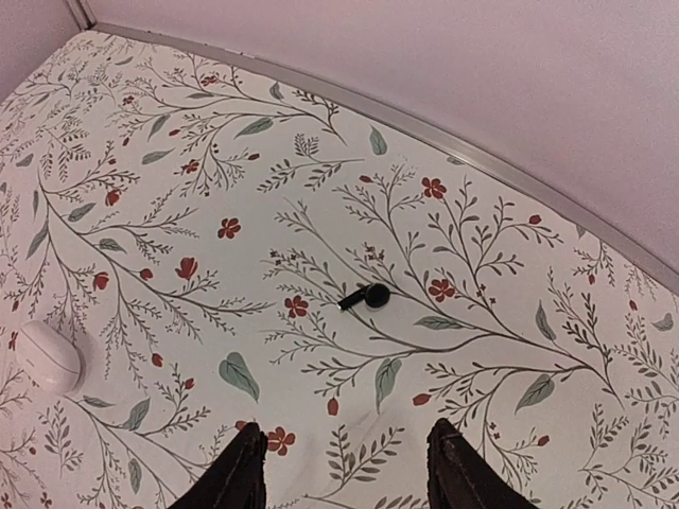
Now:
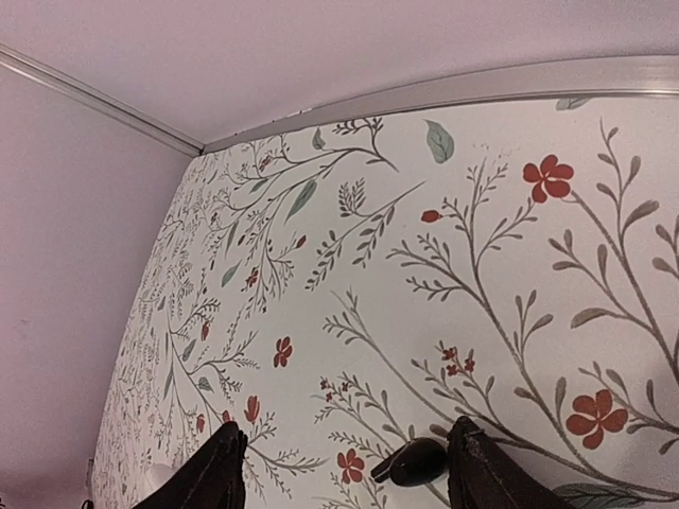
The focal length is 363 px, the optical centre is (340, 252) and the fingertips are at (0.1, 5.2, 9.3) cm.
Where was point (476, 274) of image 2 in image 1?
[389, 216]
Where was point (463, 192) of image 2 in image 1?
[387, 175]
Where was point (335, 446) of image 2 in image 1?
[283, 294]
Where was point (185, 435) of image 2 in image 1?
[70, 293]
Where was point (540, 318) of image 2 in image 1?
[419, 244]
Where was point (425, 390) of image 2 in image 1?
[354, 265]
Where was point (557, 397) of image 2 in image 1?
[424, 278]
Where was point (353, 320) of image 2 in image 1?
[303, 219]
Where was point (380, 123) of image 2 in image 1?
[336, 109]
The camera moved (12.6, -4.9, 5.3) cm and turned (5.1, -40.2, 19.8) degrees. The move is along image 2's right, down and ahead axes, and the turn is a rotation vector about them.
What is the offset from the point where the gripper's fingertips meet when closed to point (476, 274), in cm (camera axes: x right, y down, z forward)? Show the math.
In image 1: (389, 216)
Lens distortion: small
Without the rotation = (389, 216) rotated by (-5.1, 40.2, -19.8) degrees = (711, 162)
Shift in x = 711 − 476 = 235 px
Pixels from centre = 711 − 340 = 371 px
Depth = (focal length × move right − pixels from centre × move ahead) ÷ shift = (363 × 12.6 − 371 × 5.3) ÷ 235 = (4573.8 − 1966.3) ÷ 235 = 2607.5 ÷ 235 = 11.1 cm
Right of the camera ≈ 4.4 cm
Down from the camera ≈ 0.7 cm
Offset = (right, down, depth) − fingertips = (4.4, 0.7, 11.1) − (0.1, 5.2, 9.3) = (4.3, -4.5, 1.8) cm
Between the fingers? no
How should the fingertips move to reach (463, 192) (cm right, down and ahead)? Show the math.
In image 1: (387, 175)
Lens distortion: small
Without the rotation = (387, 175) rotated by (-5.1, 40.2, -19.8) degrees = (680, 112)
Shift in x = 680 − 463 = 217 px
Pixels from centre = 680 − 340 = 340 px
Depth = (focal length × move right − pixels from centre × move ahead) ÷ shift = (363 × 12.6 − 340 × 5.3) ÷ 217 = (4573.8 − 1802) ÷ 217 = 2771.8 ÷ 217 = 12.8 cm
Right of the camera ≈ 4.5 cm
Down from the camera ≈ -2.2 cm
Offset = (right, down, depth) − fingertips = (4.5, -2.2, 12.8) − (0.1, 5.2, 9.3) = (4.4, -7.4, 3.5) cm
Between the fingers? no
